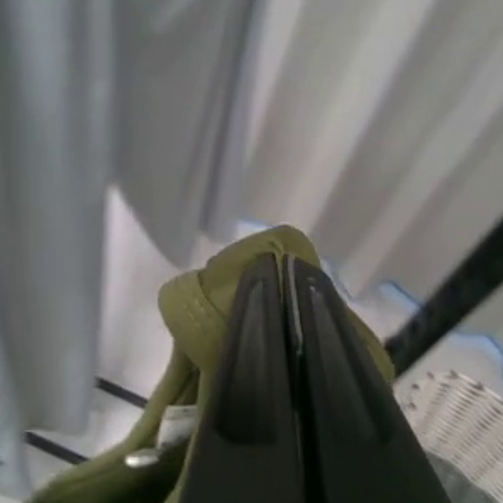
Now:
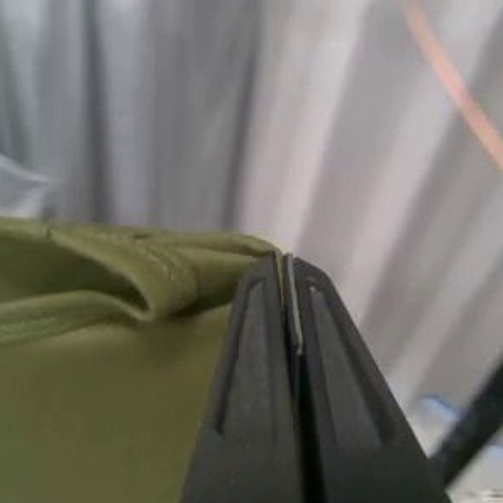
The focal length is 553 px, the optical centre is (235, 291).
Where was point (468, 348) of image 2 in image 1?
[431, 233]
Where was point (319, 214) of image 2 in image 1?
[292, 80]
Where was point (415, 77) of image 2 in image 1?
out of view
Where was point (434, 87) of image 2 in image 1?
out of view
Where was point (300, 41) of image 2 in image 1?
out of view
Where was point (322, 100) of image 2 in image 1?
out of view
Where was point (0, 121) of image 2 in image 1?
out of view
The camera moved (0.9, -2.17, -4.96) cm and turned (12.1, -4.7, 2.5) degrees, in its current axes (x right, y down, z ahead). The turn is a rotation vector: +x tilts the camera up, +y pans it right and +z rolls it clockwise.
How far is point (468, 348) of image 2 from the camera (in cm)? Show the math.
In image 1: (431, 233)
Lens distortion: small
Corrected for the turn = (431, 233) rotated by (-12.1, 4.7, -2.5) degrees = (483, 340)
Disparity in x = 483 - 468 = 15 px
Pixels from centre = 483 - 235 = 248 px
Depth = (focal length · move right - pixels from centre · move ahead) / disparity = (553 · 0.9 - 248 · (-4.96)) / 15 = (497.7 - (-1230.08)) / 15 = 1727.78 / 15 = 115.2 cm
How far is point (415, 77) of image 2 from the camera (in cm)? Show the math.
In image 1: out of view, so can't triangulate
Depth by eye ≈ 92.4 cm
